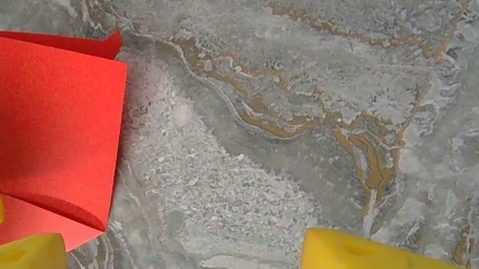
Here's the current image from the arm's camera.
Prompt: Left/right offset of the sheet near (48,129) with respect to the end effector? No need to be exact.
Response: Left: 71 mm.

Prompt: Compute the depth of the sheet in camera coordinates. No need to be exact.
Response: ~227 mm.

